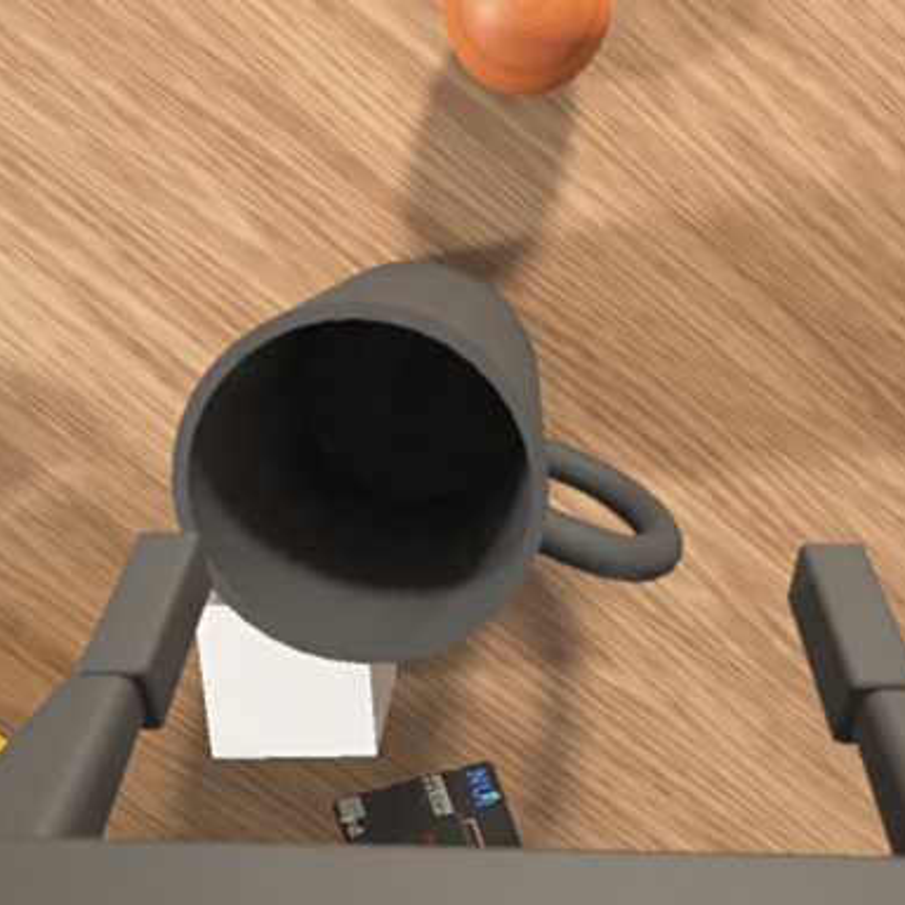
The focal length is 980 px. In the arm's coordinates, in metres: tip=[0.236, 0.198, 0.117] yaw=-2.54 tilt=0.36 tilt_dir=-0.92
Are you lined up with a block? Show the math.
Block: pixel (286, 694)
Spot straight below the gripper: (509, 386)
Gap right in the image: about -0.056 m
Gap up in the image: about -0.074 m
Image right, in the arm's axes = (cos(yaw), sin(yaw)) = (cos(-2.54), sin(-2.54)) = (-0.824, -0.566)
Image up, in the arm's axes = (-sin(yaw), cos(yaw)) = (0.566, -0.824)
Move = gap right * image right + gap up * image up = -0.056 * (-0.824, -0.566) + (-0.074) * (0.566, -0.824) = (0.004, 0.093) m
Goal = tip + move = (0.236, 0.198) + (0.004, 0.093) = (0.240, 0.291) m
Distance to move = sqrt(0.004^2 + 0.093^2) = 0.093 m
Lined up (within 0.02 m)? 0.093 >= 0.02, so no
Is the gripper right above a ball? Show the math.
Ball: pixel (526, 41)
Spot straight below the gripper: (509, 386)
Gap right in the image: about 0.002 m
Gap up in the image: about 0.085 m
Image right, in the arm's axes = (cos(yaw), sin(yaw)) = (cos(-2.54), sin(-2.54)) = (-0.824, -0.566)
Image up, in the arm's axes = (-sin(yaw), cos(yaw)) = (0.566, -0.824)
Move = gap right * image right + gap up * image up = 0.002 * (-0.824, -0.566) + 0.085 * (0.566, -0.824) = (0.046, -0.071) m
Goal = tip + move = (0.236, 0.198) + (0.046, -0.071) = (0.282, 0.127) m
Distance to move = sqrt(0.046^2 + (-0.071)^2) = 0.085 m
Lined up (within 0.02 m)? 0.085 >= 0.02, so no
